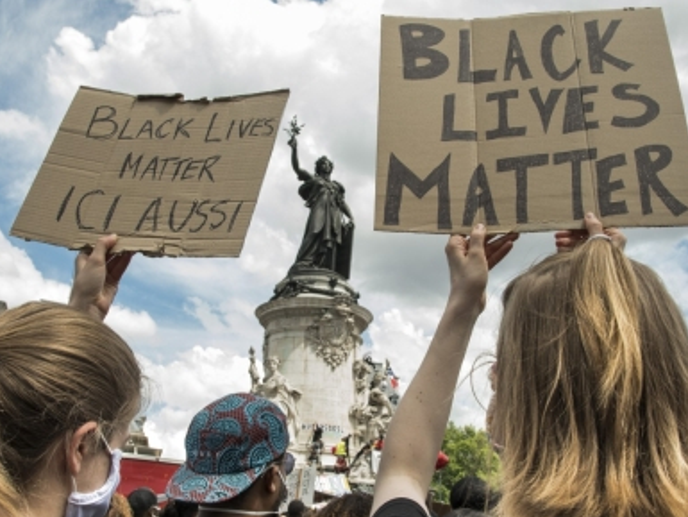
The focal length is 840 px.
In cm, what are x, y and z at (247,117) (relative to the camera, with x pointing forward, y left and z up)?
(424, 49, 71)

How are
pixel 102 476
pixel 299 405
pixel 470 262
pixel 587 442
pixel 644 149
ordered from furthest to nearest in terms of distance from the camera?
pixel 299 405 → pixel 644 149 → pixel 470 262 → pixel 102 476 → pixel 587 442

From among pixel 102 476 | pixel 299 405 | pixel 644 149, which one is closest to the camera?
pixel 102 476

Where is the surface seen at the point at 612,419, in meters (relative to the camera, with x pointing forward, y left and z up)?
(1.58, -0.50, -0.30)

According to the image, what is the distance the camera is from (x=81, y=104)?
4.40m

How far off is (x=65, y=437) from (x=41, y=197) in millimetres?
2522

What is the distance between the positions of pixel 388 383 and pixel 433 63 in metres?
26.4

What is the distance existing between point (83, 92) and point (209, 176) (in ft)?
3.07

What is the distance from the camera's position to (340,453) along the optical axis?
797 inches

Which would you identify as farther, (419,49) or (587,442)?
(419,49)

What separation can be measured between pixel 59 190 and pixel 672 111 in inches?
110

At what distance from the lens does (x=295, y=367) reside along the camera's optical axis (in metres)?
21.3

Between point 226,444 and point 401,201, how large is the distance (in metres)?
1.17

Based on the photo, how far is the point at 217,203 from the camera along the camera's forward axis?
403 centimetres

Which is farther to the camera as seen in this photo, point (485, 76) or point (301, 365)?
point (301, 365)

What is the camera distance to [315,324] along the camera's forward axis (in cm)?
2180

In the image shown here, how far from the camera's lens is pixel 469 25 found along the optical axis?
3.77 meters

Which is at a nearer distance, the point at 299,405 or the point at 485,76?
the point at 485,76

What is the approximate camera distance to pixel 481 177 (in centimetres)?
343

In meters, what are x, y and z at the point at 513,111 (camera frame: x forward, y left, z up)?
(3.54, -0.70, 0.61)

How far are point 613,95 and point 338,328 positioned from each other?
18641 millimetres

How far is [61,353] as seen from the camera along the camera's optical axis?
6.04 feet

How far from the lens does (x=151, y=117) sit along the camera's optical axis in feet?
14.2
